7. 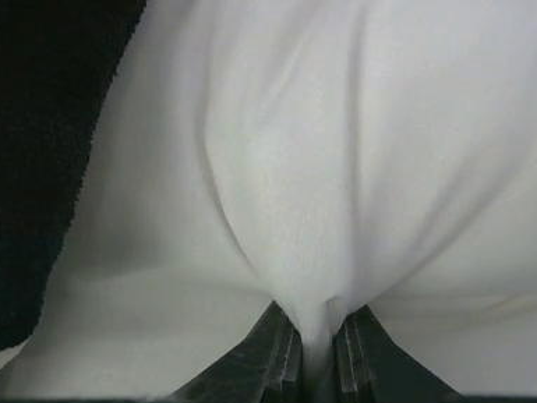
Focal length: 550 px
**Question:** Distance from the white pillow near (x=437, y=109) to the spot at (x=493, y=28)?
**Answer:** 3.6 cm

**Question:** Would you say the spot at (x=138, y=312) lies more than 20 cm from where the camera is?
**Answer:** No

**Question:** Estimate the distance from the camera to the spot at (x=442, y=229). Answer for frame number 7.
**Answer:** 16.3 cm

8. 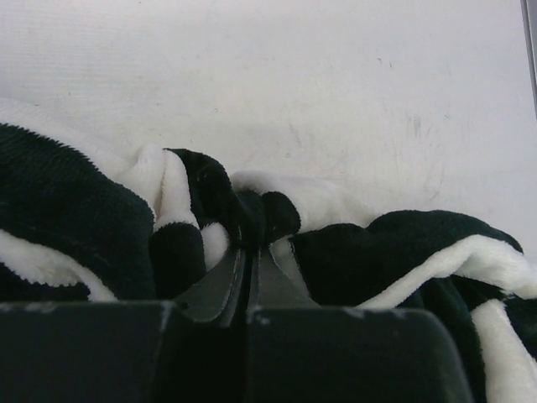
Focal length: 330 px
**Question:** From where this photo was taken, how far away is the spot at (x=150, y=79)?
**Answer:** 28.9 cm

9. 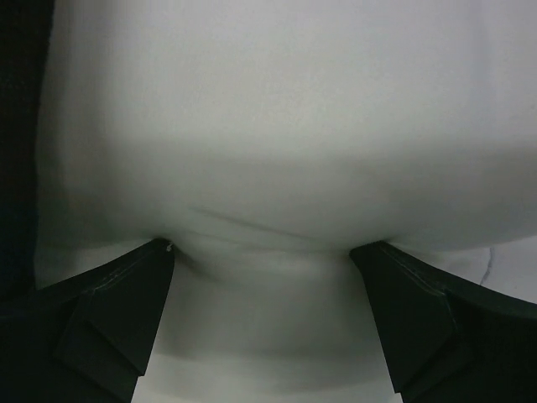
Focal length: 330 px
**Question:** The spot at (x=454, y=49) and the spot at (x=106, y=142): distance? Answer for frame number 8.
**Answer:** 43.7 cm

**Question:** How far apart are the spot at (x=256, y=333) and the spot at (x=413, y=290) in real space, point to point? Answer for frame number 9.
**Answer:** 7.5 cm

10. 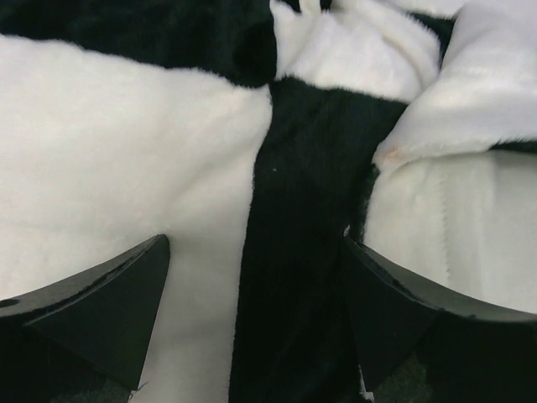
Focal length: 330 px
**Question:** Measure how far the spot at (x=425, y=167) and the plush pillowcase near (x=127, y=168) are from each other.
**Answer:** 13.1 cm

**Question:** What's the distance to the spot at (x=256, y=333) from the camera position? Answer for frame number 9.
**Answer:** 14.5 cm

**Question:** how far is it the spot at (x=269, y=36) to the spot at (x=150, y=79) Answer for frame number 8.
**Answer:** 12.9 cm

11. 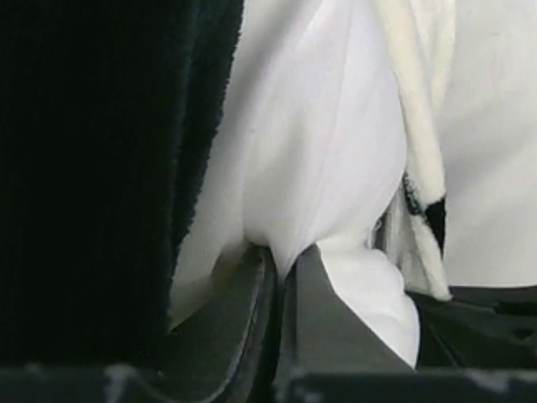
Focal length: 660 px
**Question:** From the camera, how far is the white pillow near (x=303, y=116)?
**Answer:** 14.2 cm

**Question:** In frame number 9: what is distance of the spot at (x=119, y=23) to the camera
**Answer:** 11.1 cm

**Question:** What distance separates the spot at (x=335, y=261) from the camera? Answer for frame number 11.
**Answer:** 14.7 cm

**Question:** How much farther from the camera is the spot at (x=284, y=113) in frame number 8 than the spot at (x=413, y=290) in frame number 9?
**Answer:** 23.5 cm

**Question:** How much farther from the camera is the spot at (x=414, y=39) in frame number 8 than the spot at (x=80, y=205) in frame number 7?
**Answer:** 21.9 cm

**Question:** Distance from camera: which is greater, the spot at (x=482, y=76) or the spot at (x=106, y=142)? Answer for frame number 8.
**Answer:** The spot at (x=482, y=76)

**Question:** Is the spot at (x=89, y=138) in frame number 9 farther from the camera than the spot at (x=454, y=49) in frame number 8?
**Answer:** No

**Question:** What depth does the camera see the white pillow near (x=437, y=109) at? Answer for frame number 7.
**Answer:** 17.1 cm

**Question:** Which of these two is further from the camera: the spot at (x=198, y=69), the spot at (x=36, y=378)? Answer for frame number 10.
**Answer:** The spot at (x=198, y=69)

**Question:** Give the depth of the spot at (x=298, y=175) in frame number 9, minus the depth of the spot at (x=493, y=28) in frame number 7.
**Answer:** -6.1 cm

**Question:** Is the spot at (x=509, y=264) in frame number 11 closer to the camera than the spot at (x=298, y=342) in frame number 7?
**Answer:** No

